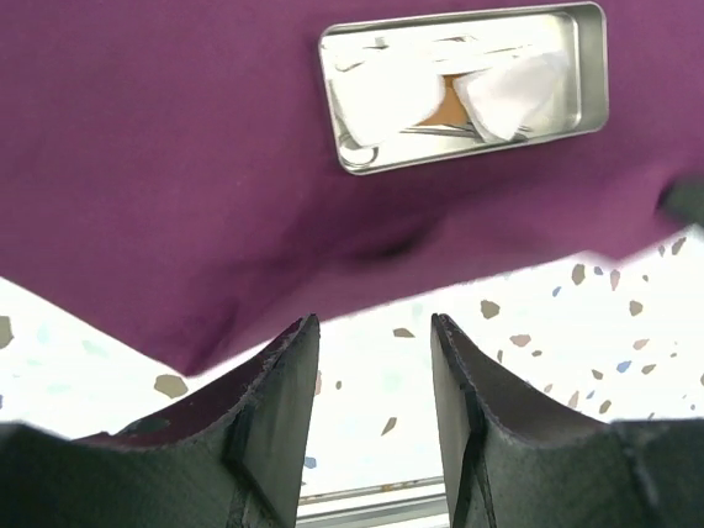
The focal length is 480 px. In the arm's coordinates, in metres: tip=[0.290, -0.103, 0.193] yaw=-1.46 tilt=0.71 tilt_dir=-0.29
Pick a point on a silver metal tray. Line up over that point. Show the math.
Silver metal tray: pixel (571, 27)
Spot straight below the gripper: (300, 225)
Error right in the picture ≈ 0.204 m
Error up in the picture ≈ 0.138 m
Picture right, in the arm's axes = (cos(yaw), sin(yaw)) = (cos(-1.46), sin(-1.46)) = (0.111, -0.994)
Picture up, in the arm's axes = (-sin(yaw), cos(yaw)) = (0.994, 0.111)
Move = error right × picture right + error up × picture up = 0.204 × (0.111, -0.994) + 0.138 × (0.994, 0.111) = (0.160, -0.187) m
New position = tip + move = (0.290, -0.103) + (0.160, -0.187) = (0.450, -0.290) m
Length of the move = √(0.160² + (-0.187)²) = 0.246 m
Lined up before moving (within 0.02 m)? 0.246 ≥ 0.02, so no
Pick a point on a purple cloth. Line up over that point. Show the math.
Purple cloth: pixel (179, 205)
Spot straight below the gripper: (300, 225)
Error right in the picture ≈ -0.072 m
Error up in the picture ≈ 0.016 m
Picture right, in the arm's axes = (cos(yaw), sin(yaw)) = (cos(-1.46), sin(-1.46)) = (0.111, -0.994)
Picture up, in the arm's axes = (-sin(yaw), cos(yaw)) = (0.994, 0.111)
Move = error right × picture right + error up × picture up = -0.072 × (0.111, -0.994) + 0.016 × (0.994, 0.111) = (0.008, 0.073) m
New position = tip + move = (0.290, -0.103) + (0.008, 0.073) = (0.298, -0.030) m
Length of the move = √(0.008² + 0.073²) = 0.073 m
Lined up before moving (within 0.02 m)? 0.073 ≥ 0.02, so no
